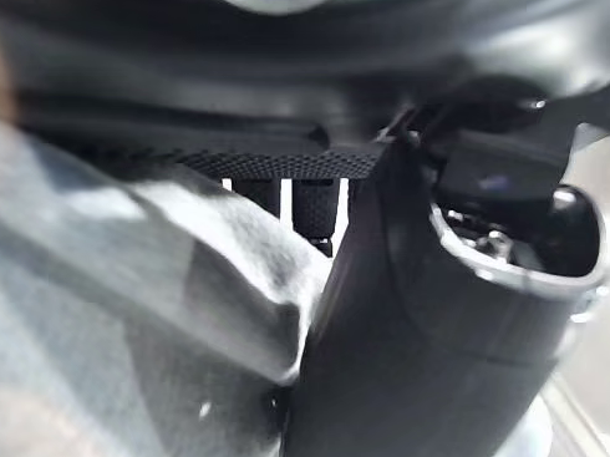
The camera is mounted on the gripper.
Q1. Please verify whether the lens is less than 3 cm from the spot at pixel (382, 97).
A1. No

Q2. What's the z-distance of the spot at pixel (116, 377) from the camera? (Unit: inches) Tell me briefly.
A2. The camera is separated from the spot at pixel (116, 377) by 3.1 in.

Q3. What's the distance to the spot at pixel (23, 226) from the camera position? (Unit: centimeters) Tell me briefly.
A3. Measured from the camera, the spot at pixel (23, 226) is 6.7 cm away.

